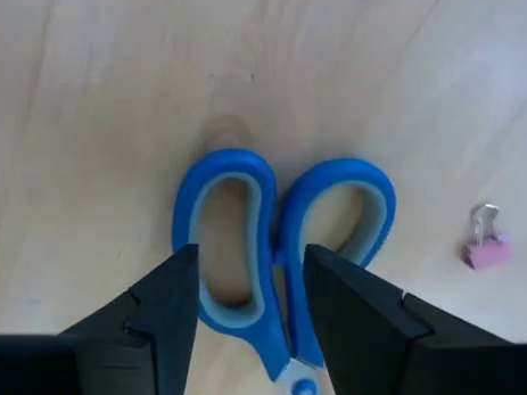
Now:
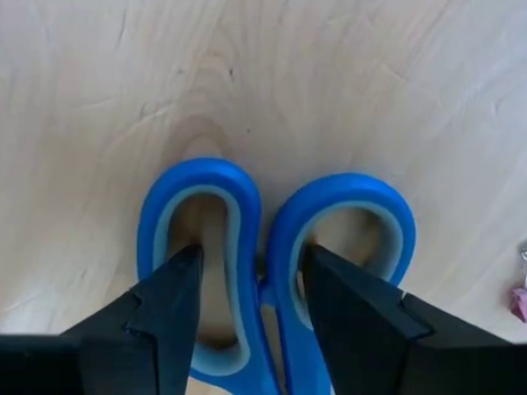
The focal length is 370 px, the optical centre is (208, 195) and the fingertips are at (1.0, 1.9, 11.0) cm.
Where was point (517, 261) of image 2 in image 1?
[469, 221]
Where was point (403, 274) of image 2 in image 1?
[386, 237]
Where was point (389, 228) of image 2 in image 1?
[376, 201]
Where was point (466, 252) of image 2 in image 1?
[431, 216]
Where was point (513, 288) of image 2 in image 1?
[466, 243]
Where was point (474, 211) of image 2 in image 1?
[436, 184]
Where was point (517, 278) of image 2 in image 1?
[468, 235]
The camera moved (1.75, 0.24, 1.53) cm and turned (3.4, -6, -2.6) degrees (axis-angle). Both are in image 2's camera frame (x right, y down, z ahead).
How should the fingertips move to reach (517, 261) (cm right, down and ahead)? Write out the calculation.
Match in image 1: (469, 221)
Lens distortion: small
With the camera's turn undone = (469, 221) rotated by (-3.4, 6, 2.6) degrees = (532, 260)
Disparity in x = 532 − 517 = 15 px
Pixels from centre = 532 − 208 = 324 px
Depth = (focal length × move right − pixels from centre × move ahead) / disparity = (370 × 1.75 − 324 × 1.53) / 15 = (647.5 − 495.72) / 15 = 151.78 / 15 = 10.1 cm
Right of the camera ≈ 8.6 cm
Down from the camera ≈ 1.8 cm
From the fingertips = (right, down, depth) − fingertips = (8.6, 1.8, 10.1) − (1.0, 1.9, 11.0) = (7.6, -0.1, -0.9) cm
Between the fingers? no
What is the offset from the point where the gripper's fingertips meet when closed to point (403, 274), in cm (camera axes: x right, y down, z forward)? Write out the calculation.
Match in image 1: (386, 237)
Lens distortion: small
With the camera's turn undone = (386, 237) rotated by (-3.4, 6, 2.6) degrees = (436, 272)
Disparity in x = 436 − 403 = 33 px
Pixels from centre = 436 − 208 = 228 px
Depth = (focal length × move right − pixels from centre × move ahead) / disparity = (370 × 1.75 − 228 × 1.53) / 33 = (647.5 − 348.84) / 33 = 298.66 / 33 = 9.1 cm
Right of the camera = (x − centre x) × depth / focal length = (403 − 208) × 9.1 / 370 = 4.8 cm
Down from the camera = (y − centre y) × depth / focal length = (274 − 195) × 9.1 / 370 = 1.9 cm
From the fingertips = (right, down, depth) − fingertips = (4.8, 1.9, 9.1) − (1.0, 1.9, 11.0) = (3.8, 0.0, -1.9) cm
Between the fingers? maybe
